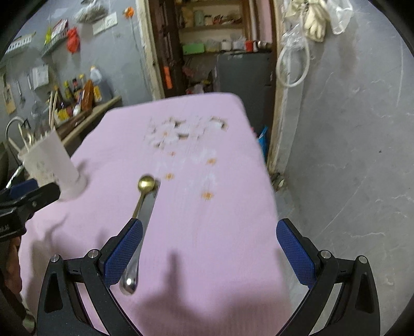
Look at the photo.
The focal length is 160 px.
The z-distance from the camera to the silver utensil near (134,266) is 14 centimeters.
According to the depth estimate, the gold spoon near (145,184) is 21 centimeters from the camera.
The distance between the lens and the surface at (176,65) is 131 centimeters.
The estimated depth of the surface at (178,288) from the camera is 12 centimeters.
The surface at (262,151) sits 119 centimeters from the camera.
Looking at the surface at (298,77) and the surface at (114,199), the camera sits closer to the surface at (114,199).
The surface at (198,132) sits 32 centimeters from the camera.
